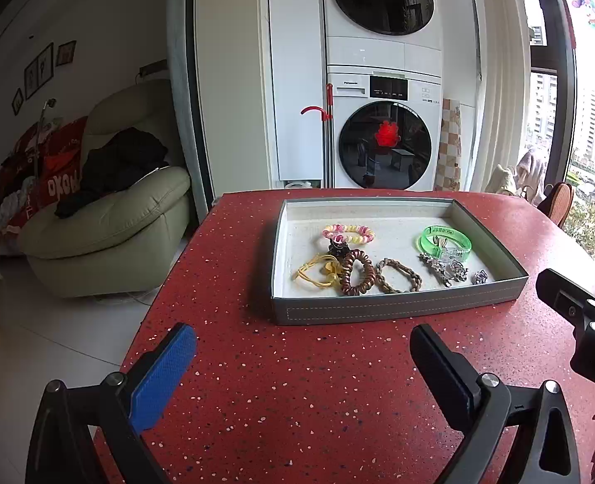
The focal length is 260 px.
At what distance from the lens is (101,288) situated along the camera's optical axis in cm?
86.7

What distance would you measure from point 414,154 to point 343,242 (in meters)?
1.14

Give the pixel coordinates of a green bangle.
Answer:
(444, 239)

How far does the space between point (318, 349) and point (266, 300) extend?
0.269ft

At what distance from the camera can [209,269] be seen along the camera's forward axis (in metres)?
0.32

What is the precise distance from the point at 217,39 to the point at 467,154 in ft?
4.74

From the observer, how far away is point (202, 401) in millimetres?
167

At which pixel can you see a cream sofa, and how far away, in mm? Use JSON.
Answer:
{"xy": [107, 224], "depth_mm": 736}

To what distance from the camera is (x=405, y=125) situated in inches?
43.64

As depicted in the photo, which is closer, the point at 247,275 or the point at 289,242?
the point at 247,275

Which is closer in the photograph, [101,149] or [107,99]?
[101,149]

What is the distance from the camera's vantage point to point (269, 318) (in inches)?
9.47

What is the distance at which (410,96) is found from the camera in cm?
102.3

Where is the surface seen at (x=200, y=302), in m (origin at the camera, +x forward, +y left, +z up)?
(0.265, 0.108, -0.066)

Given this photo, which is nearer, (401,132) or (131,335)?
(131,335)

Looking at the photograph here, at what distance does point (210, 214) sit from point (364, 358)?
0.36 metres

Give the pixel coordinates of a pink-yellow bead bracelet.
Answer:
(348,233)

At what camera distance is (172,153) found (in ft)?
3.86

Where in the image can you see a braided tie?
[398, 276]

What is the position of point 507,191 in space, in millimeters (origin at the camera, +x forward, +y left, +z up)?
(698, -771, 194)

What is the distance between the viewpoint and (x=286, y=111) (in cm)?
114.9

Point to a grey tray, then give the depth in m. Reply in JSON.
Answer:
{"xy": [394, 307], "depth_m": 0.216}

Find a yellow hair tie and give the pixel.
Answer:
(318,273)
